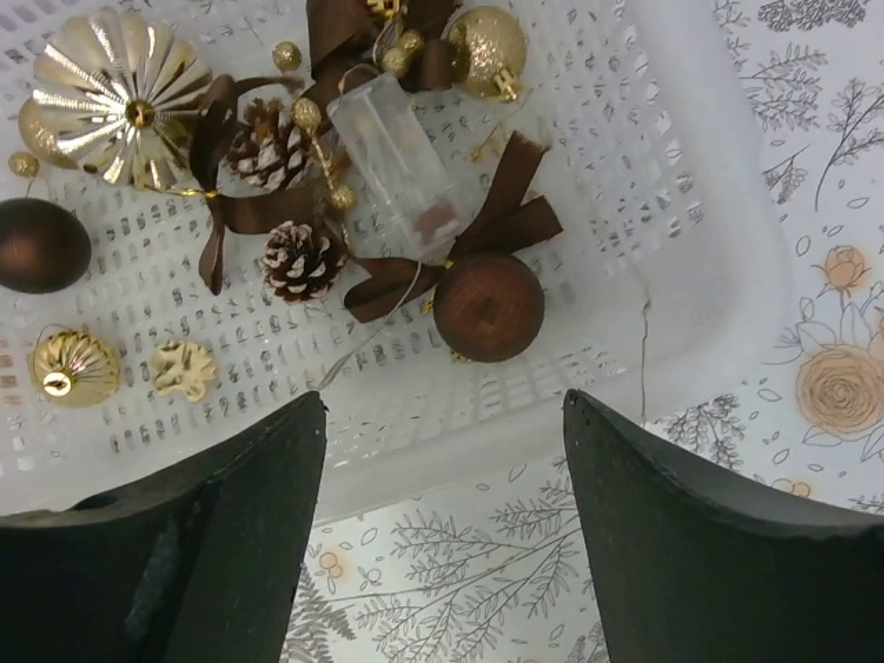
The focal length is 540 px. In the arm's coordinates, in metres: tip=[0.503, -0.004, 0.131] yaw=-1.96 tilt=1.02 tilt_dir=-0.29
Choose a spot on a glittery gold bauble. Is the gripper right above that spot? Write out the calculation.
Glittery gold bauble: at (489, 42)
Spot straight below the gripper: (484, 409)
Gap right in the picture ≈ 0.011 m
Gap up in the picture ≈ 0.158 m
Picture right, in the arm's axes = (cos(yaw), sin(yaw)) = (cos(-1.96), sin(-1.96)) = (-0.379, -0.925)
Picture up, in the arm's axes = (-sin(yaw), cos(yaw)) = (0.925, -0.379)
Move = gap right · picture right + gap up · picture up = 0.011 · (-0.379, -0.925) + 0.158 · (0.925, -0.379) = (0.142, -0.070) m
New position = tip + move = (0.503, -0.004) + (0.142, -0.070) = (0.645, -0.074) m
Distance to move = √(0.142² + (-0.070)²) = 0.158 m
Lined up (within 0.02 m)? 0.158 ≥ 0.02, so no
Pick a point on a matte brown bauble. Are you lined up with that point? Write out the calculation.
Matte brown bauble: at (489, 307)
Spot straight below the gripper: (484, 409)
Gap right in the picture ≈ 0.008 m
Gap up in the picture ≈ 0.041 m
Picture right, in the arm's axes = (cos(yaw), sin(yaw)) = (cos(-1.96), sin(-1.96)) = (-0.379, -0.925)
Picture up, in the arm's axes = (-sin(yaw), cos(yaw)) = (0.925, -0.379)
Move = gap right · picture right + gap up · picture up = 0.008 · (-0.379, -0.925) + 0.041 · (0.925, -0.379) = (0.035, -0.023) m
New position = tip + move = (0.503, -0.004) + (0.035, -0.023) = (0.538, -0.027) m
Distance to move = √(0.035² + (-0.023)²) = 0.042 m
Lined up (within 0.02 m)? 0.042 ≥ 0.02, so no
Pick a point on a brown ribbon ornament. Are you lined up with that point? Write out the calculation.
Brown ribbon ornament: at (507, 227)
Spot straight below the gripper: (484, 409)
Gap right in the picture ≈ 0.015 m
Gap up in the picture ≈ 0.083 m
Picture right, in the arm's axes = (cos(yaw), sin(yaw)) = (cos(-1.96), sin(-1.96)) = (-0.379, -0.925)
Picture up, in the arm's axes = (-sin(yaw), cos(yaw)) = (0.925, -0.379)
Move = gap right · picture right + gap up · picture up = 0.015 · (-0.379, -0.925) + 0.083 · (0.925, -0.379) = (0.071, -0.045) m
New position = tip + move = (0.503, -0.004) + (0.071, -0.045) = (0.574, -0.049) m
Distance to move = √(0.071² + (-0.045)²) = 0.084 m
Lined up (within 0.02 m)? 0.084 ≥ 0.02, so no
